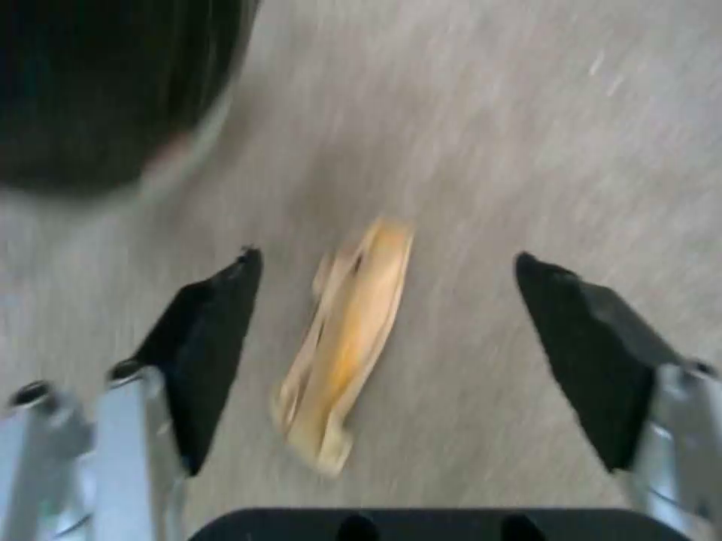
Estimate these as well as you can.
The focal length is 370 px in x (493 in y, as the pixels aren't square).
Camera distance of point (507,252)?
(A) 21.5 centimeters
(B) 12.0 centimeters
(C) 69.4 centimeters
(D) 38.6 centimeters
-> D
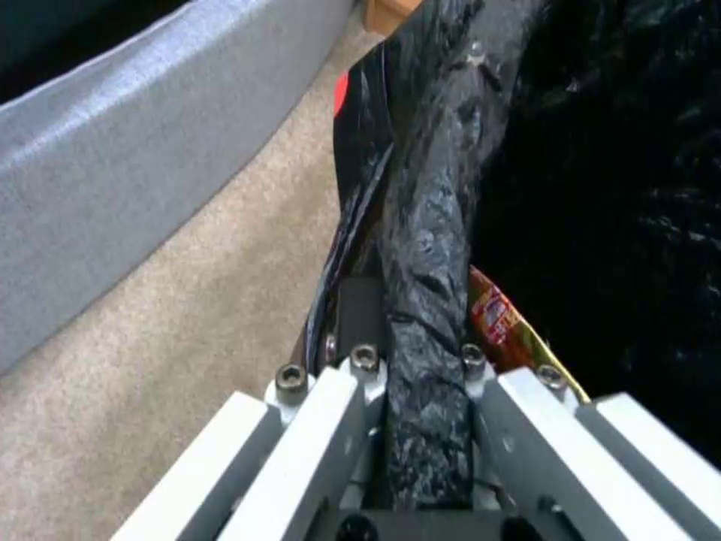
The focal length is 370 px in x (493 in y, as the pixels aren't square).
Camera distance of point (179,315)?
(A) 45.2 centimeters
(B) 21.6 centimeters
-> A
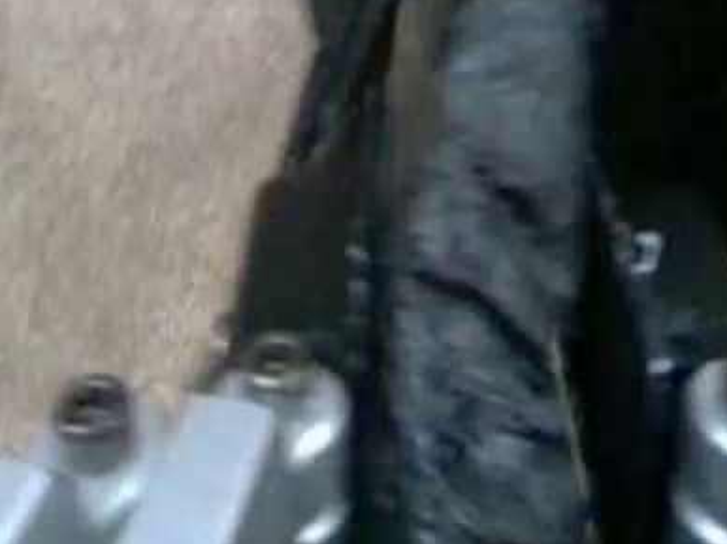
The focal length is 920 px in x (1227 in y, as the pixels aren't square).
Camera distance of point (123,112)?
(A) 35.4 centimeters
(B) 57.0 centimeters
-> A
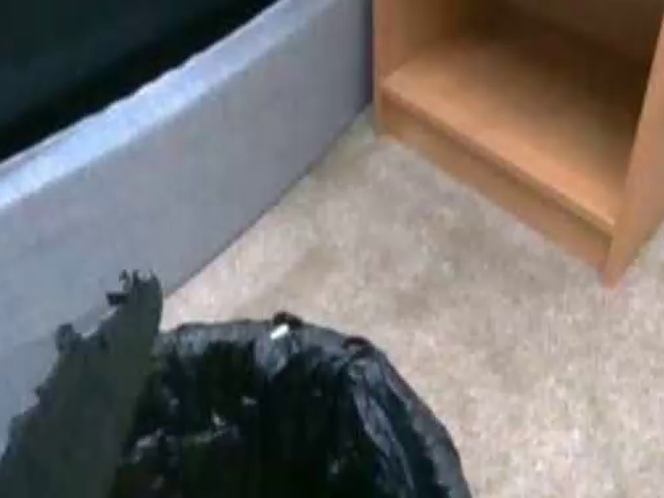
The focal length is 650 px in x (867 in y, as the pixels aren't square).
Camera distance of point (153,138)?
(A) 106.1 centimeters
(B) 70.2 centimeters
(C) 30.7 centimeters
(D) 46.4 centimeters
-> B
